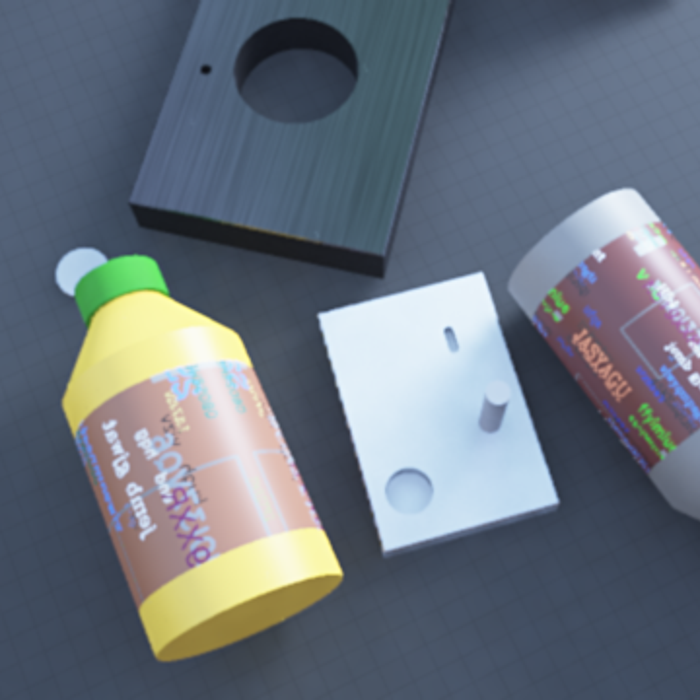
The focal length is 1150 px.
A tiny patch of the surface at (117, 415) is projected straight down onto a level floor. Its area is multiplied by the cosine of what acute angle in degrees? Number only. 25
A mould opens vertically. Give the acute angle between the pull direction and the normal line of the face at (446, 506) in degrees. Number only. 0
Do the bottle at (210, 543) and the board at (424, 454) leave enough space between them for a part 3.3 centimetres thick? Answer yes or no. no
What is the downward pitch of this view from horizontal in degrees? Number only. 69
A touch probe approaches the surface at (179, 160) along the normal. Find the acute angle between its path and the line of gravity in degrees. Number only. 0
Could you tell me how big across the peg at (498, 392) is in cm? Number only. 0.8
